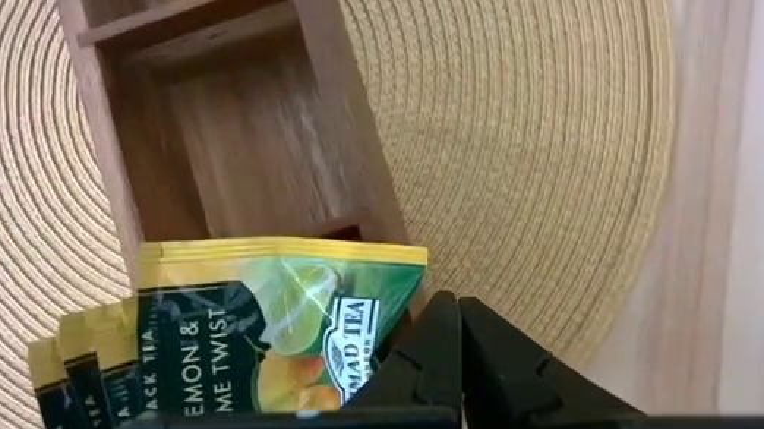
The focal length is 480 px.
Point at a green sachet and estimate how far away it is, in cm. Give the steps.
Pixel: (271, 311)
Opposite edges: (136, 330), (398, 319)
Apparent span = √((398 - 136)² + (330 - 319)²) = 262 px
Real span ≈ 6.2 cm
Depth = focal length · real span / apparent span = 480 · 6.2 / 262 = 11.4 cm
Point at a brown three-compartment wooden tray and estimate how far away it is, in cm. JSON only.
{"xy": [226, 95], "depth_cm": 18.3}
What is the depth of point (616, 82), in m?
0.18
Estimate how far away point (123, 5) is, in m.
0.16
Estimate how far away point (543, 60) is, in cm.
18.1
